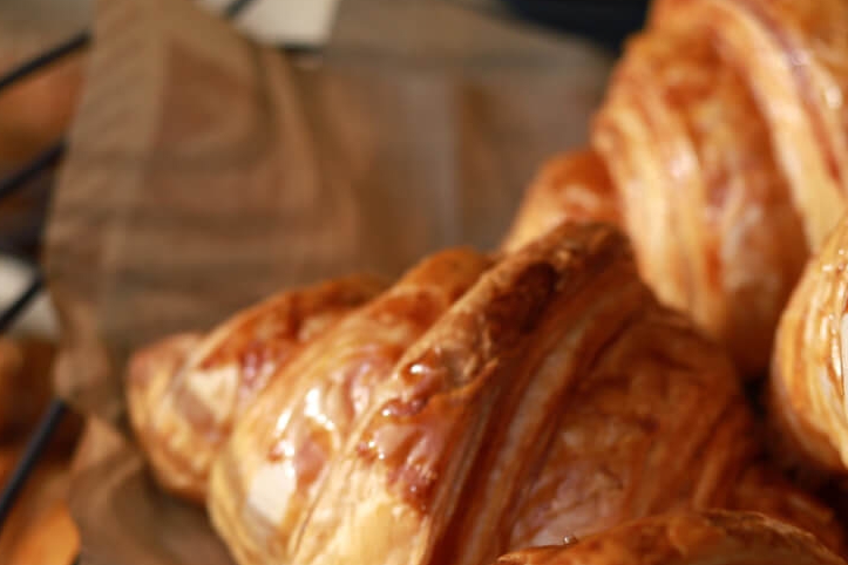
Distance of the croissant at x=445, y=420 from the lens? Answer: 32.8 centimeters
